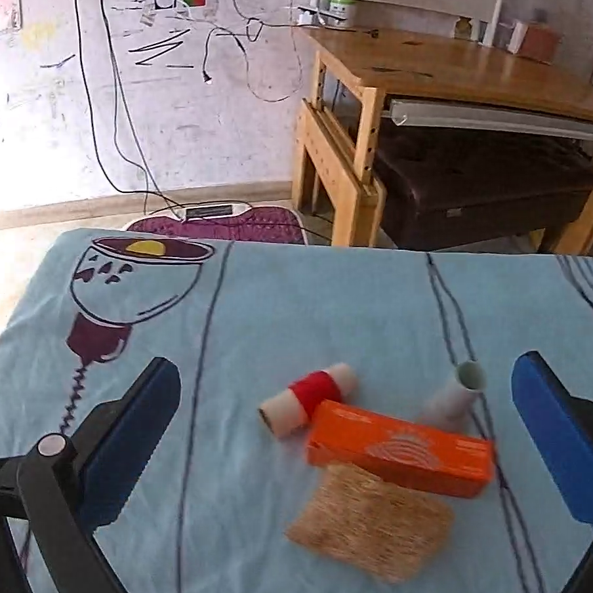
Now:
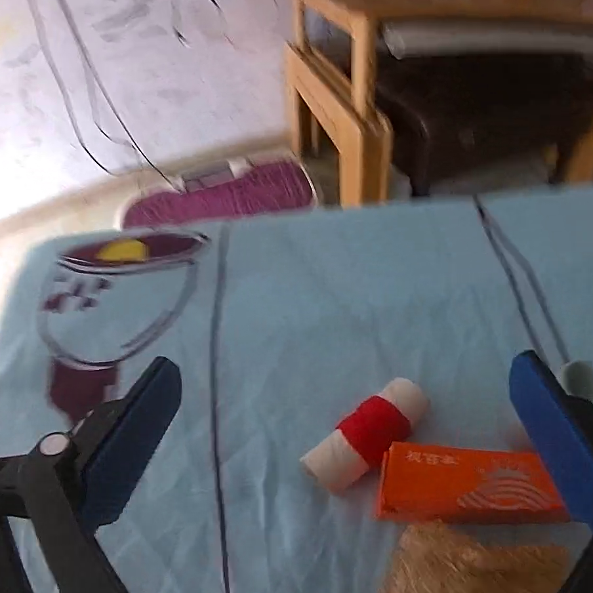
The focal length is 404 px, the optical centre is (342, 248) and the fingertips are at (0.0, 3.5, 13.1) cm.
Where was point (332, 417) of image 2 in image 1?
[286, 382]
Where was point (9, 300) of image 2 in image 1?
[41, 267]
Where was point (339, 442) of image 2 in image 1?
[288, 397]
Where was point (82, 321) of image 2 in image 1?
[106, 291]
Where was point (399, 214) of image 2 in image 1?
[364, 255]
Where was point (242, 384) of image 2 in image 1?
[223, 353]
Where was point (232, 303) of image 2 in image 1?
[225, 297]
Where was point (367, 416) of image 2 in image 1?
[312, 383]
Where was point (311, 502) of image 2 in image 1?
[260, 443]
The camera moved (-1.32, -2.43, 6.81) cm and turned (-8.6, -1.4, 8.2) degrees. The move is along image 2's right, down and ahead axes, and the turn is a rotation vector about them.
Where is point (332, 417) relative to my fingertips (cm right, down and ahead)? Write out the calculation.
Match in image 1: (286, 382)
Lens distortion: small
Without the rotation = (286, 382) rotated by (8.6, 1.4, -8.2) degrees = (313, 323)
Shift in y = 323 - 417 = -94 px
Pixels from centre = 323 - 248 = 75 px
Depth = (focal length × move down - pixels from centre × move ahead) / shift = (404 × (-2.43) - 75 × 6.81) / (-94) = (-981.72 - 510.75) / (-94) = -1492.47 / (-94) = 15.9 cm
Right of the camera ≈ -0.4 cm
Down from the camera ≈ 7.1 cm
Offset = (right, down, depth) - fingertips = (-0.4, 7.1, 15.9) - (0.0, 3.5, 13.1) = (-0.4, 3.6, 2.8) cm
Would closing now pinch that exact spot? no
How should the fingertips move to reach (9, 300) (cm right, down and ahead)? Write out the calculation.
Match in image 1: (41, 267)
Lens distortion: large, but it mostly cancels out here
Without the rotation = (41, 267) rotated by (8.6, 1.4, -8.2) degrees = (58, 248)
Shift in y = 248 - 300 = -52 px
Pixels from centre = 248 - 248 = 0 px
Depth = (focal length × move down - pixels from centre × move ahead) / shift = (404 × (-2.43) - 0 × 6.81) / (-52) = (-981.72 - 0) / (-52) = -981.72 / (-52) = 18.9 cm
Right of the camera ≈ -21.1 cm
Down from the camera ≈ 3.3 cm
Offset = (right, down, depth) - fingertips = (-21.1, 3.3, 18.9) - (0.0, 3.5, 13.1) = (-21.1, -0.2, 5.8) cm
Would closing now pinch that exact spot? no
